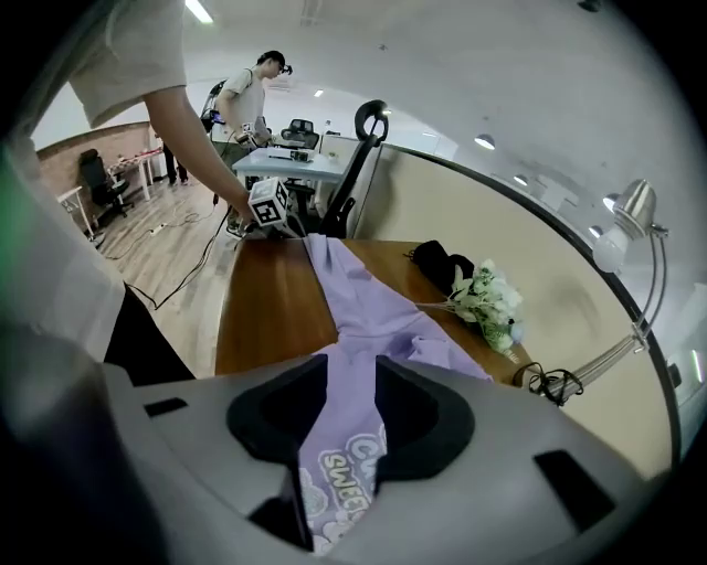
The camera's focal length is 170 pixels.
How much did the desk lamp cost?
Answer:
The photo doesn't show what the lamp cost, so I can't tell.
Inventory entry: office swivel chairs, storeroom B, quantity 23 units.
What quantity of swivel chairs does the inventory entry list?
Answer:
23 units
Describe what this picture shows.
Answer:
A fisheye view from a gripper shows a purple garment being held over a wooden table in an office, with artificial-looking flowers, a desk lamp and people nearby.
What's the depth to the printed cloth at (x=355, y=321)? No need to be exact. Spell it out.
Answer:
Twenty-three centimetres
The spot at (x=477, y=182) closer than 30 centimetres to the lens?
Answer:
No
